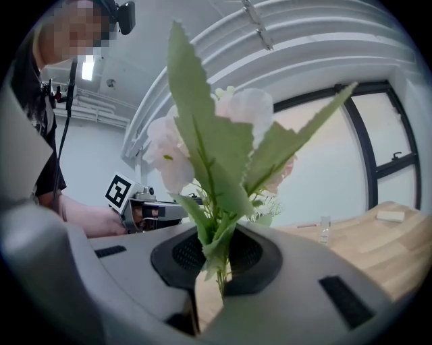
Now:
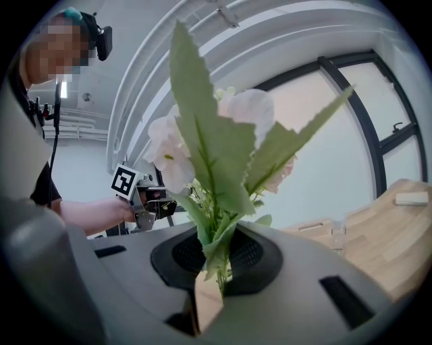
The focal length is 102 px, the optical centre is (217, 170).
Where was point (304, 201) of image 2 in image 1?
[303, 208]
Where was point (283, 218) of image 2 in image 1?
[283, 221]
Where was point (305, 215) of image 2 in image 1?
[303, 221]
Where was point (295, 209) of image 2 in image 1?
[295, 214]
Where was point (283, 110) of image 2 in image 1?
[297, 128]
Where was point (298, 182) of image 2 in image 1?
[300, 191]
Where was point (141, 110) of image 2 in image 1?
[169, 107]
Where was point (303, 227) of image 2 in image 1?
[300, 226]
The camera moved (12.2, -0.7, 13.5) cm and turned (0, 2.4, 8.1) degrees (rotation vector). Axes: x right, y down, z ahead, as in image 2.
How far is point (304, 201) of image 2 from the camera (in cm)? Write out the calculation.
In image 1: (303, 208)
Lens distortion: too large to triangulate
Estimated depth ≈ 65.2 cm
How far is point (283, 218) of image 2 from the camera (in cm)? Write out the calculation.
In image 1: (283, 221)
Lens distortion: too large to triangulate
Estimated depth ≈ 74.5 cm
